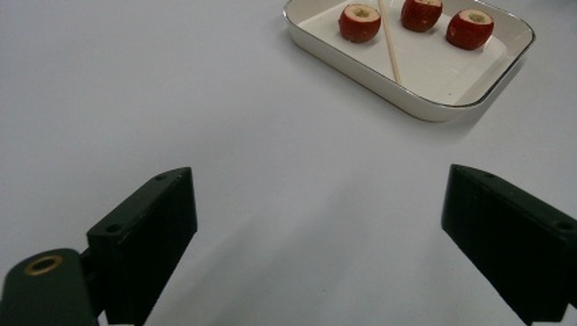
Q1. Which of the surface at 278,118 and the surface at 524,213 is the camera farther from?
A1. The surface at 278,118

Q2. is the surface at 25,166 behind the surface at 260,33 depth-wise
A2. No

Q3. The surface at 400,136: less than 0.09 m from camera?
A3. No

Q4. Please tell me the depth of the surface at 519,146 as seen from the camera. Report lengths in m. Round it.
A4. 0.17 m

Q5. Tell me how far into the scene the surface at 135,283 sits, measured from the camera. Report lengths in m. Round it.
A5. 0.06 m

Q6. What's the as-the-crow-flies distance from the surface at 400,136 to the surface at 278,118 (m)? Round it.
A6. 0.07 m

